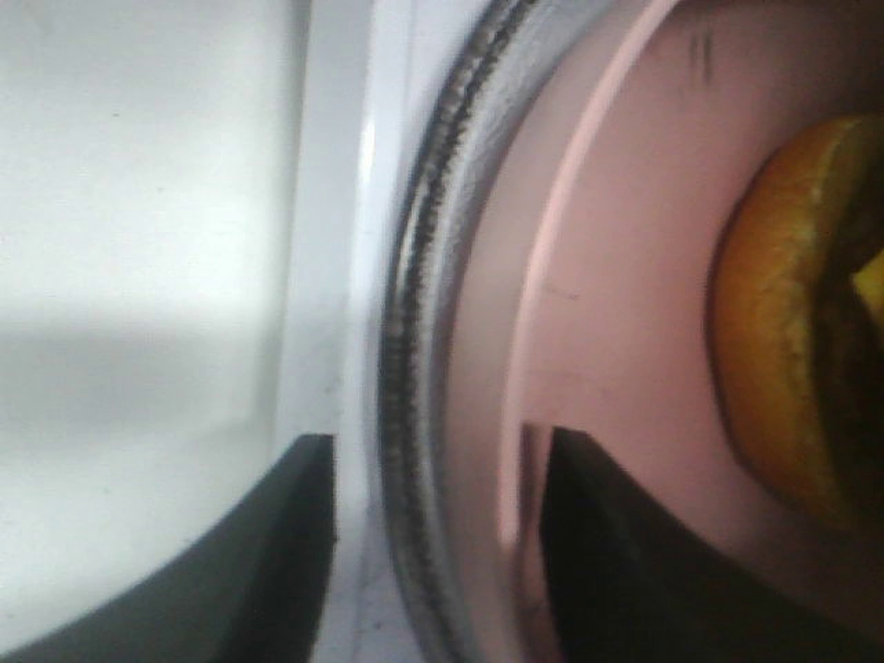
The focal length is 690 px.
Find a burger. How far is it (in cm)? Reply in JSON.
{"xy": [789, 346], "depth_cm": 15.1}
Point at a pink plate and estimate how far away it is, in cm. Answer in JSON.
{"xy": [622, 278], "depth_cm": 15.1}
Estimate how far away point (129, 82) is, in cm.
14.4
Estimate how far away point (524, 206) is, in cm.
10.6
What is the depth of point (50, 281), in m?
0.139
